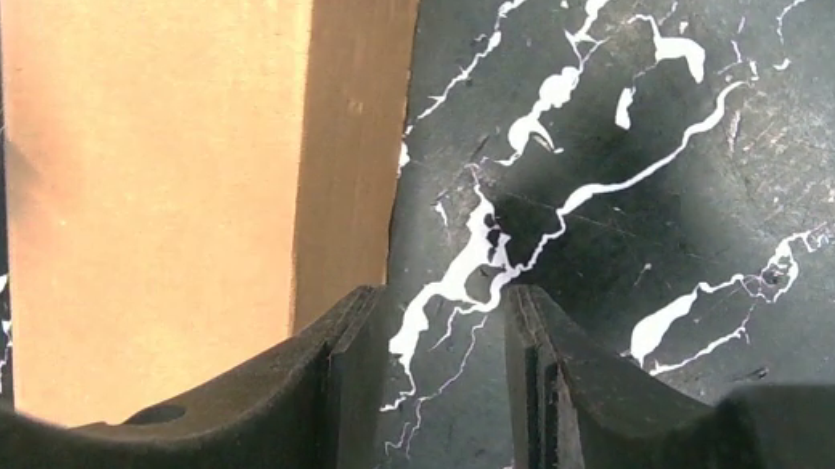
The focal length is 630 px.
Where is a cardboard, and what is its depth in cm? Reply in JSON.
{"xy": [209, 32], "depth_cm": 14.9}
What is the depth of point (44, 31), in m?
0.162
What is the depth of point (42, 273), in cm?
18.0
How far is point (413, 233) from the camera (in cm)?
20.1
